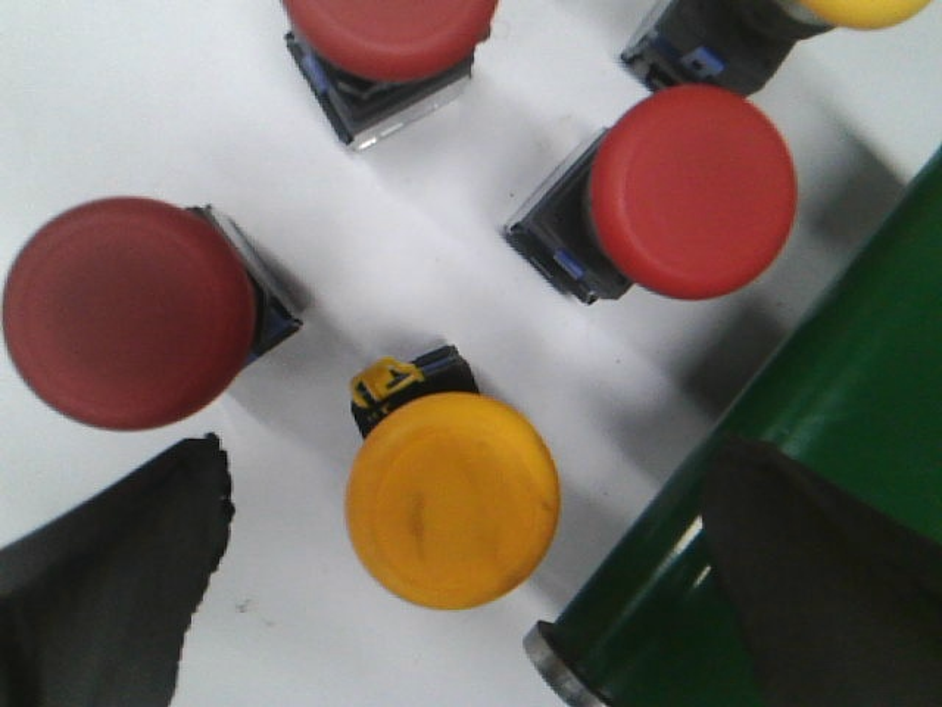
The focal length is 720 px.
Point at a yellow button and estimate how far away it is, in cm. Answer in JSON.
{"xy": [451, 497], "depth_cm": 12.6}
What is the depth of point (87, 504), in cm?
8.5
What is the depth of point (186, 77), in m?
0.186
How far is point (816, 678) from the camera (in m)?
0.079
